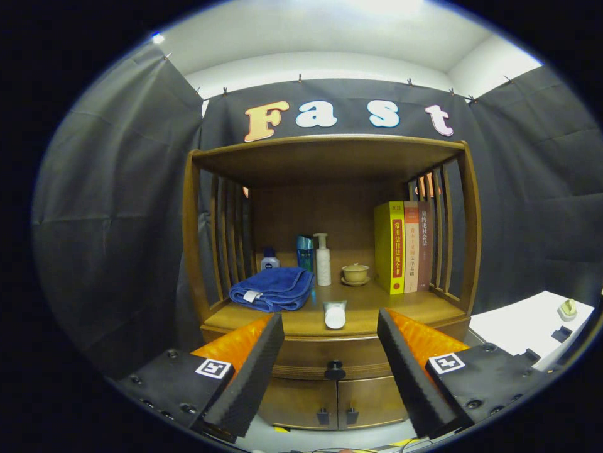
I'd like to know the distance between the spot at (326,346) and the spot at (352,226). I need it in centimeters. It's about 46.5 centimeters.
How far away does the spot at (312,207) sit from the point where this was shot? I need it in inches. Close to 27.7 inches.
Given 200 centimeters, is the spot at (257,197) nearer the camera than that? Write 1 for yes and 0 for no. 1
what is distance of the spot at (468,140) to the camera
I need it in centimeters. I'd estimate 77.4 centimeters.
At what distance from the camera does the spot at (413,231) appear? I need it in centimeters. Somewhere near 48.6 centimeters.
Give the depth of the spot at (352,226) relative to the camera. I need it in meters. Approximately 0.680 meters.
